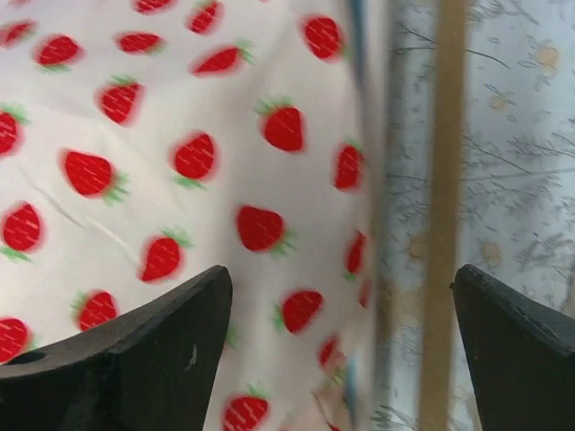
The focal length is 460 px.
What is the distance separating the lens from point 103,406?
75 mm

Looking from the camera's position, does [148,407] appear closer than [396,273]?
Yes

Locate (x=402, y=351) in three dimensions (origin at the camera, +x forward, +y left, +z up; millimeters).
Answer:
(304, -79, -94)

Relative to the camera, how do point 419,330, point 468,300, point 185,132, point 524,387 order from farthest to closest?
point 419,330
point 185,132
point 468,300
point 524,387

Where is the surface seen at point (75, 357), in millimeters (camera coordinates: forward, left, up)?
(78, 34, -23)

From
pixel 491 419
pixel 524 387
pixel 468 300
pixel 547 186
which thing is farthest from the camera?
pixel 547 186

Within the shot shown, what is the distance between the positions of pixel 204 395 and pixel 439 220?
21.8cm

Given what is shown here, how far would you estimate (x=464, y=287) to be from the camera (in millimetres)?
129

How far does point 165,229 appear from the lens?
0.179m

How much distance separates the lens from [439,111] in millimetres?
297

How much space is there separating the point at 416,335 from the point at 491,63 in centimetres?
18.9

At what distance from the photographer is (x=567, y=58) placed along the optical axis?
268 millimetres

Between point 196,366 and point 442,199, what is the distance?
8.82 inches

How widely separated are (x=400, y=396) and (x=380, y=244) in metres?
0.106

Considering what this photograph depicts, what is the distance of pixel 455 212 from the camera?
0.292 meters

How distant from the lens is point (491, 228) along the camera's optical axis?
11.17 inches

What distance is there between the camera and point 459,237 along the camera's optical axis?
0.956ft

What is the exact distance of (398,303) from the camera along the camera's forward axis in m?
0.306

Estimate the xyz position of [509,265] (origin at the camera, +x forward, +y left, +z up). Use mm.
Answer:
(279, -144, -33)

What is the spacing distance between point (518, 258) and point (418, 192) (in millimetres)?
78

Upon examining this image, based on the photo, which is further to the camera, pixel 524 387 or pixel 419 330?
pixel 419 330

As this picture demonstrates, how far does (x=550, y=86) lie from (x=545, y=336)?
250mm
